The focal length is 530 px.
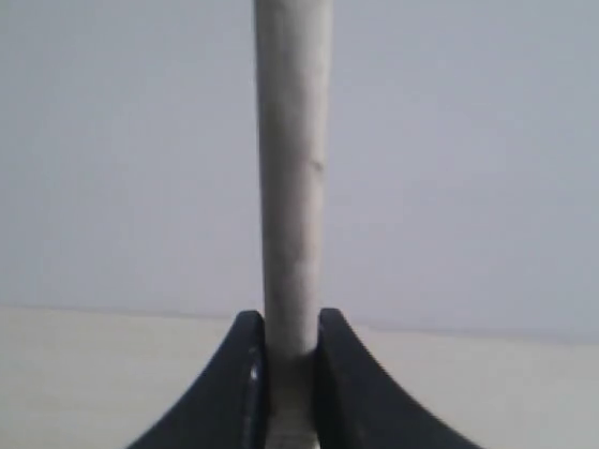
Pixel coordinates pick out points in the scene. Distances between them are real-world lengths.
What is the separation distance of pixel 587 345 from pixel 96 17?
0.450m

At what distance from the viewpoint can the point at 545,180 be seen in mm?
355

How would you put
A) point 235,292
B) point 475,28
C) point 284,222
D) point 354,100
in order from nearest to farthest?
point 284,222, point 475,28, point 354,100, point 235,292

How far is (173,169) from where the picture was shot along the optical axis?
14.73 inches

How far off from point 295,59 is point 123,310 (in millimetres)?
453

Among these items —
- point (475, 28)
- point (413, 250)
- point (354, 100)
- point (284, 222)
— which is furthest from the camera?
point (413, 250)

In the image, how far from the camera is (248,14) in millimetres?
302

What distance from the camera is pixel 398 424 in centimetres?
7.5

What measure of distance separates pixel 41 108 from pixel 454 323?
361 millimetres

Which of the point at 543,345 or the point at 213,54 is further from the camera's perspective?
the point at 543,345

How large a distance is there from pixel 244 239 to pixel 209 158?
3.05 inches

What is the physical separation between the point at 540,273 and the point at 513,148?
12.1 centimetres

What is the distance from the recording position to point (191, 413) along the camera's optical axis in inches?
3.06

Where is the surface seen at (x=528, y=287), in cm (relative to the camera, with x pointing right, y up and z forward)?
(17.8, -4.9, 42.3)

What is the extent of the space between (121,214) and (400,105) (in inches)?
8.83

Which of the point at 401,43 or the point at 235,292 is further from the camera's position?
the point at 235,292

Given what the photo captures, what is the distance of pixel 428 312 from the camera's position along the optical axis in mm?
451

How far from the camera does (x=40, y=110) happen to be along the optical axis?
0.350 m

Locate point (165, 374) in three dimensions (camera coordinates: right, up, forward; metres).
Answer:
(-0.109, -0.121, 0.432)

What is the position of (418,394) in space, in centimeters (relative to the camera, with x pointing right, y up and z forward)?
(9.1, -13.1, 41.9)

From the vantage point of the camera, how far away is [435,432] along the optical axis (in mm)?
73

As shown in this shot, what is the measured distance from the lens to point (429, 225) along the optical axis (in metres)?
0.387

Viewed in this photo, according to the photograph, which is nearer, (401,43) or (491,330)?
(401,43)
